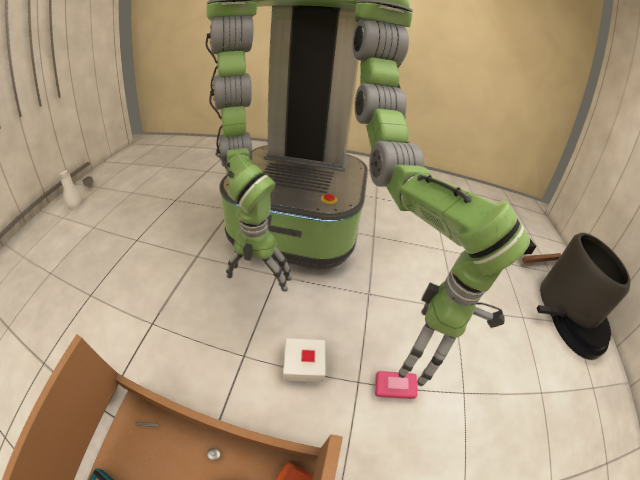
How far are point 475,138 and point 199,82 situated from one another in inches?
73.41

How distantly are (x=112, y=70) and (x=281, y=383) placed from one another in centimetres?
208.7

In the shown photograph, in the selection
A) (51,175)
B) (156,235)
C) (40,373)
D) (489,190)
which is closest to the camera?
(40,373)

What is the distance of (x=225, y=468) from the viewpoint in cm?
43.2

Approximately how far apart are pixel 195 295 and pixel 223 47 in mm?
718

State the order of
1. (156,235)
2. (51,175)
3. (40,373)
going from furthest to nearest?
(51,175) > (156,235) > (40,373)

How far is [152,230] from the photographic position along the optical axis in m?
1.008

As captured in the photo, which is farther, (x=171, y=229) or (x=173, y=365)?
(x=171, y=229)

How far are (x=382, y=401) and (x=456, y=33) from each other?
175.1 centimetres

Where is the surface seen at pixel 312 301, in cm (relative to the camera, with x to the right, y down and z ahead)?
(-2.3, 18.5, 83.2)

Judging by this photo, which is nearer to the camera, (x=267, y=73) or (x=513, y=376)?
(x=513, y=376)

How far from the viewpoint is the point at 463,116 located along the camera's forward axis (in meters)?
1.446

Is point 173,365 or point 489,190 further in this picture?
point 489,190

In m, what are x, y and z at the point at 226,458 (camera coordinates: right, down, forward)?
(-0.199, 0.466, 0.450)

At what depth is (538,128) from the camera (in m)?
1.334

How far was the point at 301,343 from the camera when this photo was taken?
2.185 ft

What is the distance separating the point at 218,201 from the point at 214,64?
1059 mm

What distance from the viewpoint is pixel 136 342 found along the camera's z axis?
2.109 ft

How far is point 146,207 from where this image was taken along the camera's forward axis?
112.3cm

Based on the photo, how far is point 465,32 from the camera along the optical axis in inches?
44.24

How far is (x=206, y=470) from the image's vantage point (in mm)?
420

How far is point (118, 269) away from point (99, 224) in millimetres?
368

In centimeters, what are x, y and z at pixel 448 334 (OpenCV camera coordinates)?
(18.8, 13.8, 36.6)
